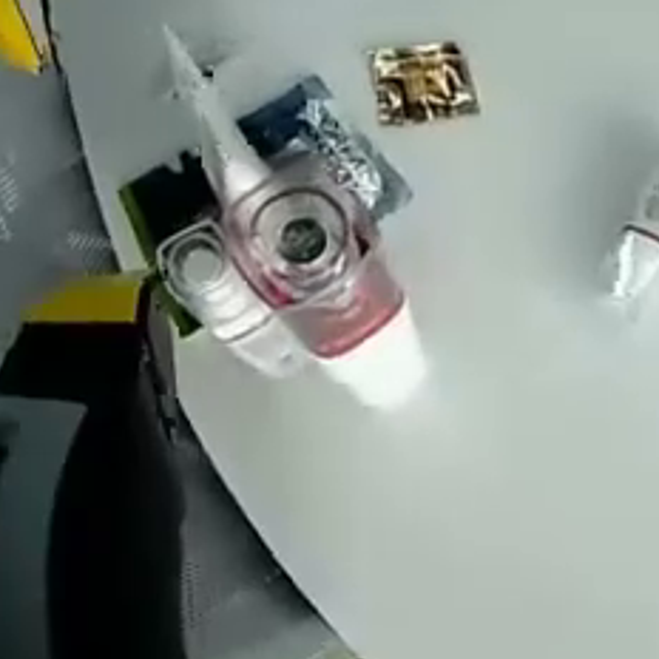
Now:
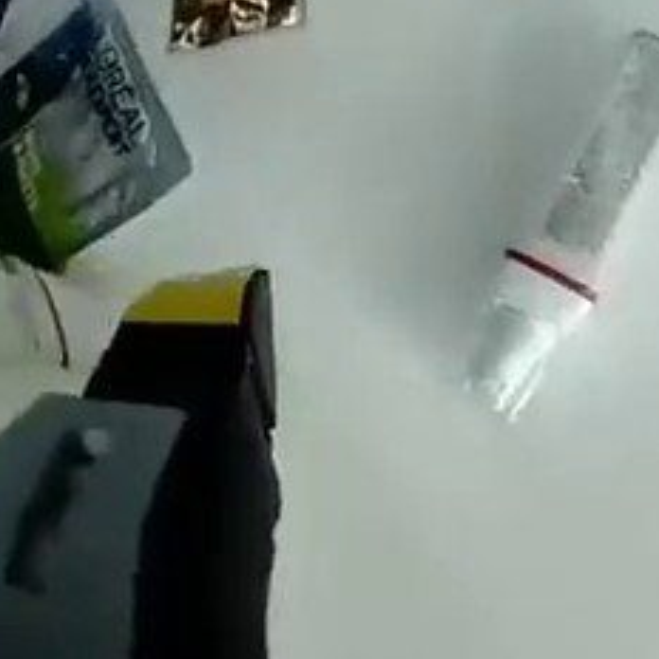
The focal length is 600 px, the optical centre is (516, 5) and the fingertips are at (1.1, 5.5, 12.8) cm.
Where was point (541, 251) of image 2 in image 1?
[644, 224]
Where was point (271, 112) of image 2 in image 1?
[463, 164]
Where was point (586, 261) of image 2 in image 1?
out of view
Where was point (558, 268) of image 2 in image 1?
[654, 232]
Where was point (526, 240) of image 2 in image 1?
[635, 219]
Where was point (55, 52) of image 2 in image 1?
[279, 116]
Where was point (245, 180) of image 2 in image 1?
[448, 204]
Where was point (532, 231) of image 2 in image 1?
[637, 216]
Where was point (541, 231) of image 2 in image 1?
[642, 215]
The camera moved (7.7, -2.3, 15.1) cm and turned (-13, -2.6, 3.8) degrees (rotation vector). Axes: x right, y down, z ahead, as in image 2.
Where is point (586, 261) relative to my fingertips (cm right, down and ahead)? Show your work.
Match in image 1: out of view, so can't triangulate
Estimated depth: about 14.3 cm
Right of the camera: about 1.8 cm
Down from the camera: about 6.6 cm
Offset = (right, down, depth) - fingertips = (1.8, 6.6, 14.3) - (1.1, 5.5, 12.8) = (0.7, 1.1, 1.5) cm
Between the fingers? no
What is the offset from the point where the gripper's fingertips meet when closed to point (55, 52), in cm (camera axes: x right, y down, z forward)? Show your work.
Match in image 1: (279, 116)
Lens distortion: too large to triangulate
Estimated depth: about 21.6 cm
Right of the camera: about -21.3 cm
Down from the camera: about 2.2 cm
Offset = (right, down, depth) - fingertips = (-21.3, 2.2, 21.6) - (1.1, 5.5, 12.8) = (-22.4, -3.3, 8.8) cm
Between the fingers? no
